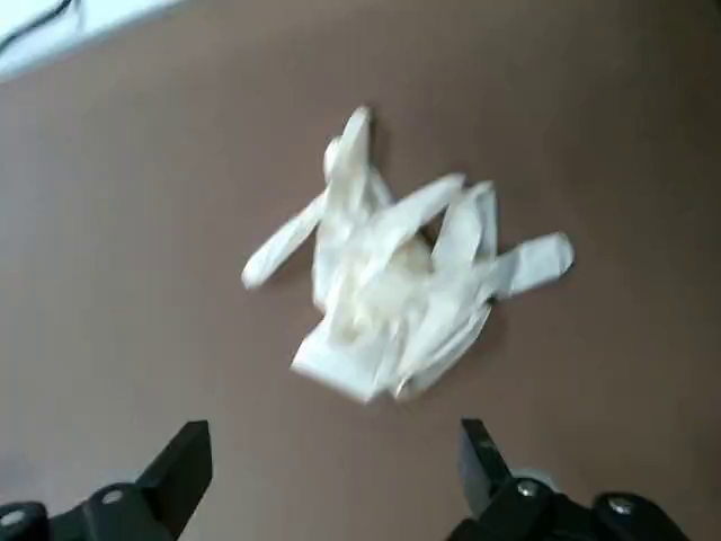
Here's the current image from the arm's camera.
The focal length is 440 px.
The spot at [430, 504] is how far from the spot at [379, 96]? Use mm.
Answer:
Around 286 millimetres.
is the spot at [379, 96] closer than 700 millimetres to the camera
Reply YES or NO.
Answer:
YES.
Work out which of the spot at [140, 510] and the spot at [73, 79] is closer to the camera.
Answer:
The spot at [140, 510].
